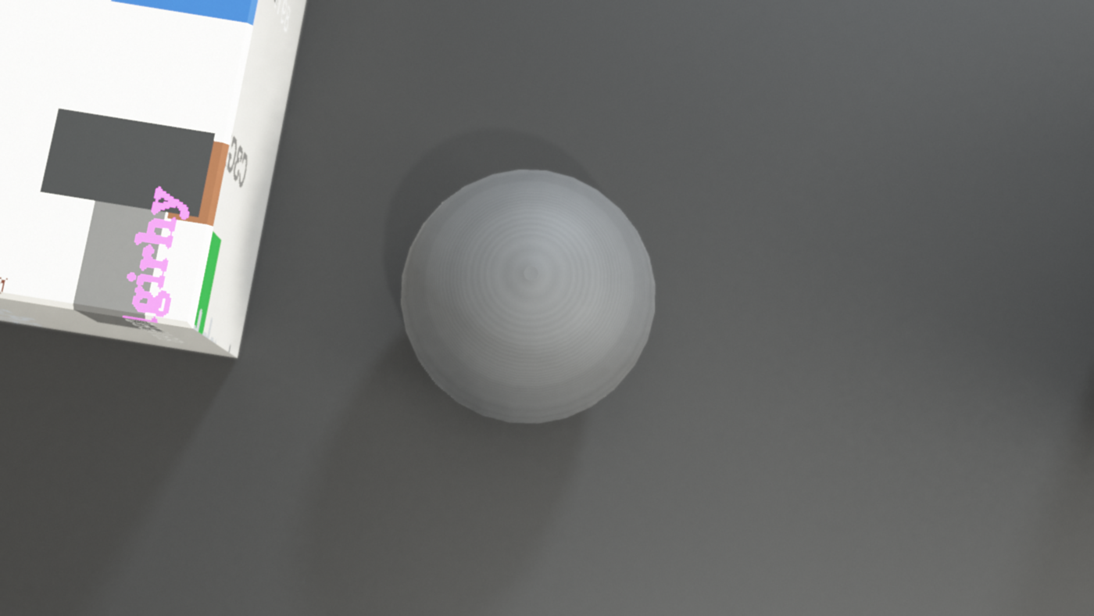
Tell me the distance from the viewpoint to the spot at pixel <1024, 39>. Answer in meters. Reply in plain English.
That's 0.251 metres.
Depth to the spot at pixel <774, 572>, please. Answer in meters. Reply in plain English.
0.235 metres, roughly.
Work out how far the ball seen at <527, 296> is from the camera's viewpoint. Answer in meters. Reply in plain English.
Somewhere near 0.201 metres.
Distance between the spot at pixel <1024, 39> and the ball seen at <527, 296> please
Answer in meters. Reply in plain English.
Roughly 0.112 metres in a straight line.
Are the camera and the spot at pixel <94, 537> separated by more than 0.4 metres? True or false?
false
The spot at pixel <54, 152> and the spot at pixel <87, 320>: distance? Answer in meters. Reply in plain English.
Somewhere around 0.026 metres.
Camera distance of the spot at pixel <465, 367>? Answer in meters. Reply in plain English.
Estimated at 0.206 metres.
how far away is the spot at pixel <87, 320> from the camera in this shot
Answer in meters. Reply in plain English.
0.213 metres, roughly.
